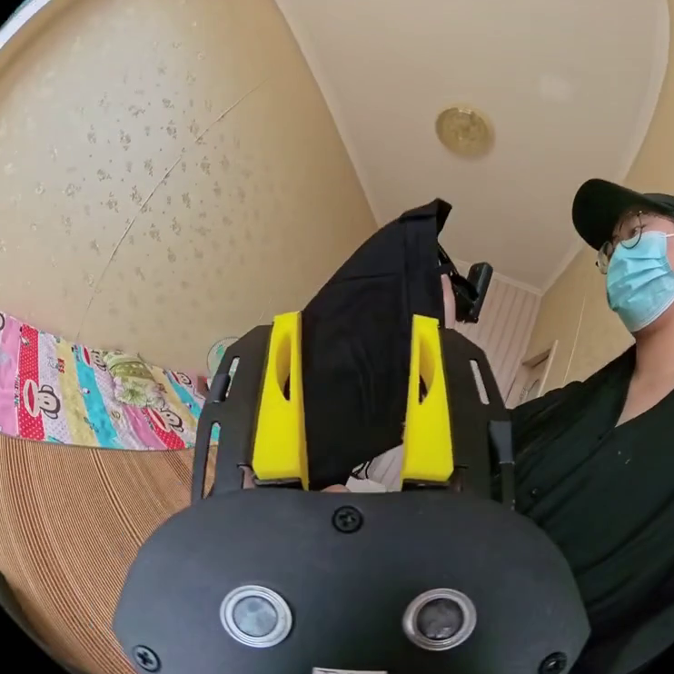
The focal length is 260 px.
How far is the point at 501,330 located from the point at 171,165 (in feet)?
9.397

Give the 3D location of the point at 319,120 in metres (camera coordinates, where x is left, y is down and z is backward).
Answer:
(0.170, -1.617, -1.504)

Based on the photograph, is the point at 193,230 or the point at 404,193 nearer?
the point at 193,230

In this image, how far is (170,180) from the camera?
98.5cm

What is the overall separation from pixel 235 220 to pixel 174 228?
394 millimetres

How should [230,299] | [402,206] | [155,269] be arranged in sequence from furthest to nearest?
[402,206]
[230,299]
[155,269]

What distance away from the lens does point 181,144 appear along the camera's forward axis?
92.6 cm

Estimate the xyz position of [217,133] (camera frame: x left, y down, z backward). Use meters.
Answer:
(0.681, -1.078, -1.040)

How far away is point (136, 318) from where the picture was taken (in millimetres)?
1142

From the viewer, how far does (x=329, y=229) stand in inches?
83.24

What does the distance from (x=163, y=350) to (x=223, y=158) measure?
3.782ft

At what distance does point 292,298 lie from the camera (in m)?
2.103

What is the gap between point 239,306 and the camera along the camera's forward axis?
1.703 m

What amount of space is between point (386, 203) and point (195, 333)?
2.094m

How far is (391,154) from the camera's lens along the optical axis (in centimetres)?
178.4

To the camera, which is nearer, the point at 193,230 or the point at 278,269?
the point at 193,230

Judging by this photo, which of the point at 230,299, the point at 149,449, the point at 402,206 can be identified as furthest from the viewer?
the point at 402,206

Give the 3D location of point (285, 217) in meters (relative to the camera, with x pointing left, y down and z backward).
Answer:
(0.382, -0.852, -1.708)

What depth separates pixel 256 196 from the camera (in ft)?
4.739

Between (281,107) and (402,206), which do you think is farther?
(402,206)

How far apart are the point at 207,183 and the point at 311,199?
0.867 m

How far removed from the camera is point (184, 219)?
1.152 metres

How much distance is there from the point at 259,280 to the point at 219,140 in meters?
0.954
